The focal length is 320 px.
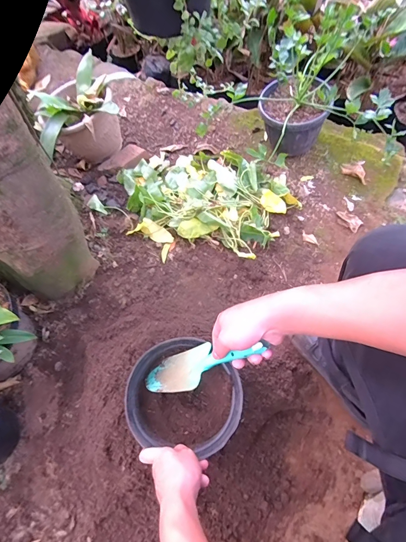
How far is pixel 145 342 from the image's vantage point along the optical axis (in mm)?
583

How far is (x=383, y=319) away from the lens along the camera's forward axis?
0.960 ft

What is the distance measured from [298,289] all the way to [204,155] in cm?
70.9

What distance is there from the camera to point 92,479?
0.575m

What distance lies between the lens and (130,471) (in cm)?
52.4

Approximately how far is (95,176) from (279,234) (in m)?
0.580

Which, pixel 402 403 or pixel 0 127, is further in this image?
pixel 0 127

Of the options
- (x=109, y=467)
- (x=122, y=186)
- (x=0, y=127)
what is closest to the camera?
(x=0, y=127)

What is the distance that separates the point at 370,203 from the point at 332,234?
0.134 m

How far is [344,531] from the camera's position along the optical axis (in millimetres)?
562

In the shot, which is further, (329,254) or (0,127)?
(329,254)

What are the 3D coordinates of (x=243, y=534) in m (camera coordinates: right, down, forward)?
(0.071, 0.465, 0.566)

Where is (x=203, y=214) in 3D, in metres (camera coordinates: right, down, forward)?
(0.001, -0.145, 0.830)

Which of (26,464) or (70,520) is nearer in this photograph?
(70,520)

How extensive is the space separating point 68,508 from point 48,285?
1.433 ft

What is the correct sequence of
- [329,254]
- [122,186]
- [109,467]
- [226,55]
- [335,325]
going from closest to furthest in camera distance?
[335,325]
[109,467]
[329,254]
[122,186]
[226,55]

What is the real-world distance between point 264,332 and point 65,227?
0.457m

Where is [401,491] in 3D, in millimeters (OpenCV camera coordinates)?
(232, 257, 375)

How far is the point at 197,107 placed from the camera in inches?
42.56

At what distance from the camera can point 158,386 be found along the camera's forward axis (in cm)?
50.1

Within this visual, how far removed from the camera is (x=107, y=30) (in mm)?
1516

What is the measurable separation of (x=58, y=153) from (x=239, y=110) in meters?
0.624

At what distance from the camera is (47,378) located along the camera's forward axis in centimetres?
73.0
